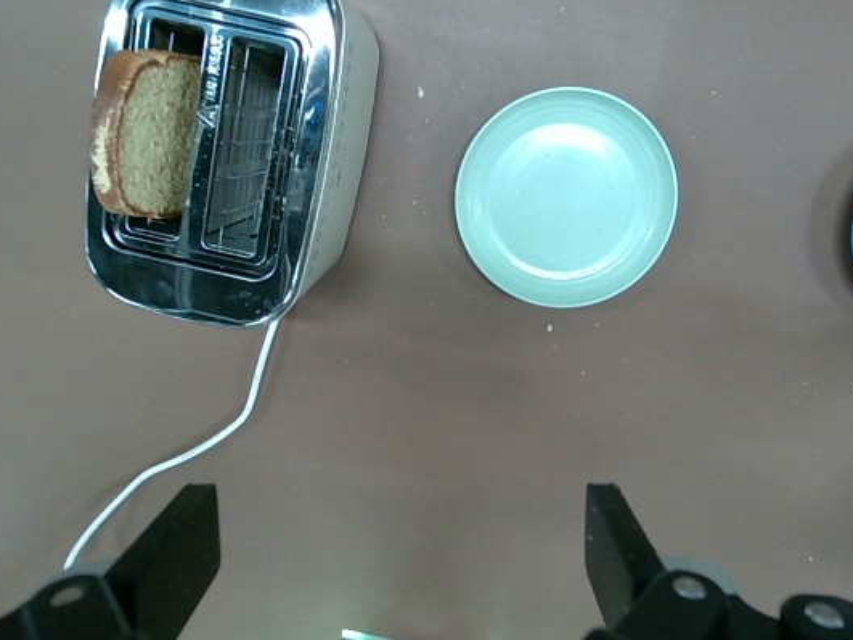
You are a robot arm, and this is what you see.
**whats the distance gripper tips -> the bread slice at (146, 94)
[millimeters] No need to be exact.**
309 mm.

**Aligning with the pale mint-green plate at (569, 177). Lateral correction? Vertical correction? [millimeters] No need to be exact.**
Right: 124 mm, up: 102 mm.

**For alignment with the toaster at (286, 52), would you move the gripper left or right?**
Left.

**Based on the hand-eye camera, up or down to aim at the toaster?**
Up.

